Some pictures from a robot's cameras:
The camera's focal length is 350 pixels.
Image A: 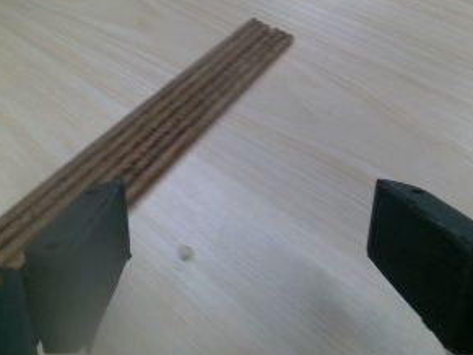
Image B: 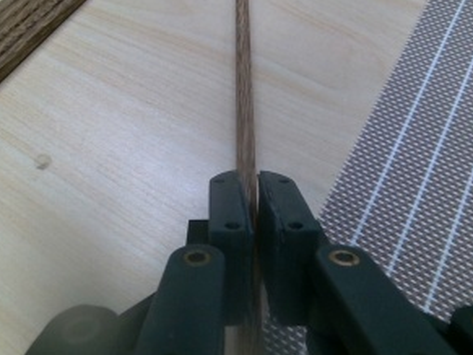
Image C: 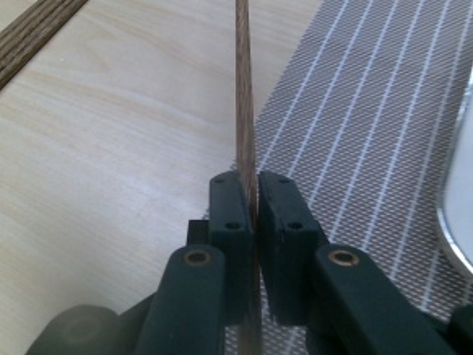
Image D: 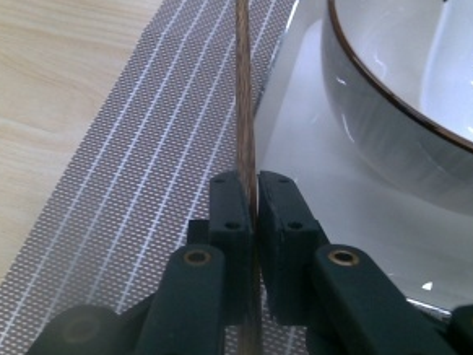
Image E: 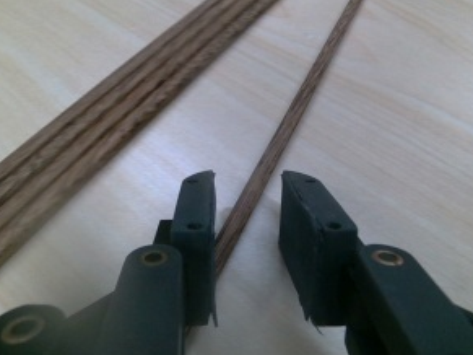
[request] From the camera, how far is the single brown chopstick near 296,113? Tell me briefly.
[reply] Close to 0.133 meters.
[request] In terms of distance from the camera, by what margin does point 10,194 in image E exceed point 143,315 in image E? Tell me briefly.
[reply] Close to 0.059 meters.
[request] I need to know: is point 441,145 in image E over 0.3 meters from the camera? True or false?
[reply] false
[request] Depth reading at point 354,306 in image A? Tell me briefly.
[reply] Looks like 0.130 meters.
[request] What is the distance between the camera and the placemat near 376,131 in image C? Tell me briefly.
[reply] Roughly 0.165 meters.
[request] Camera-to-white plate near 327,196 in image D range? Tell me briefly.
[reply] It's roughly 0.147 meters from the lens.
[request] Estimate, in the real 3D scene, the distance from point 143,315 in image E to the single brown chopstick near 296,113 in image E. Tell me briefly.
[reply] They're about 0.099 meters apart.
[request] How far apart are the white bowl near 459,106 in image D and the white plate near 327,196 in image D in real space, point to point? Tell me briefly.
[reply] About 0.057 meters apart.
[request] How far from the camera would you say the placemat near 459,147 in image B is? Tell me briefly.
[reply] Approximately 0.127 meters.
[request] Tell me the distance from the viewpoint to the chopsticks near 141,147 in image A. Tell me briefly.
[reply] It's about 0.164 meters away.
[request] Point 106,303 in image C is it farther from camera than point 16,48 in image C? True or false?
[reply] false
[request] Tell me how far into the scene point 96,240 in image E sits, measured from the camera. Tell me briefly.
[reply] Roughly 0.112 meters.
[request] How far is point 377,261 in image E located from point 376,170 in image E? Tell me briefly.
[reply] approx 0.062 meters
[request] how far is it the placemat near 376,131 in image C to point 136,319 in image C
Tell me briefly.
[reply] About 0.140 meters, straight-line.
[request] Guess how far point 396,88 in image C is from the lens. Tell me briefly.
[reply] 0.176 meters.
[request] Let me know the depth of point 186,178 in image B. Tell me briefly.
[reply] I'd estimate 0.121 meters.
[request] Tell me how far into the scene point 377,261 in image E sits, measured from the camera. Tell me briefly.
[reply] Approximately 0.069 meters.
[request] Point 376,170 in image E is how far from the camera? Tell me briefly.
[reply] Estimated at 0.124 meters.
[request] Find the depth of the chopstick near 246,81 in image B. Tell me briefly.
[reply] Depth: 0.138 meters.
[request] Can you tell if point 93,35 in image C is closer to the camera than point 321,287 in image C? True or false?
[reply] false
